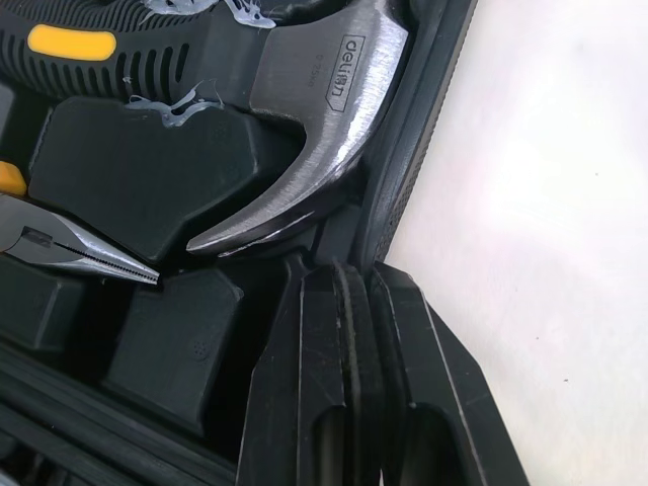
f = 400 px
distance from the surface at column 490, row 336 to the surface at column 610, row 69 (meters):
0.086
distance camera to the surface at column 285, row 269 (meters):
0.109
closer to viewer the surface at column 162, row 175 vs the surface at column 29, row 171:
surface at column 162, row 175
